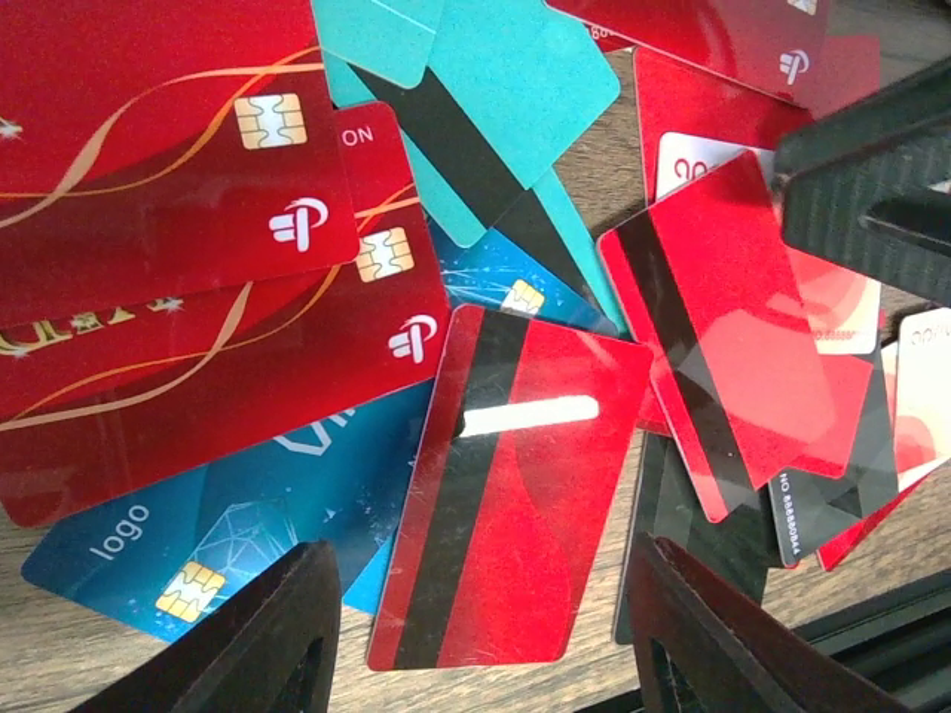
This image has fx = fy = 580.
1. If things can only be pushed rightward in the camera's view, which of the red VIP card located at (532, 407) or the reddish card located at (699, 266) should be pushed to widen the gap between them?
The reddish card
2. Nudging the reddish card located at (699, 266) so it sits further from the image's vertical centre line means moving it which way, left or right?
Right
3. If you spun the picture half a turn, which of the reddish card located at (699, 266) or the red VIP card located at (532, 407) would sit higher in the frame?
The red VIP card
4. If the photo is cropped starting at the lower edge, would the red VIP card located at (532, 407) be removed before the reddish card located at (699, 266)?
Yes
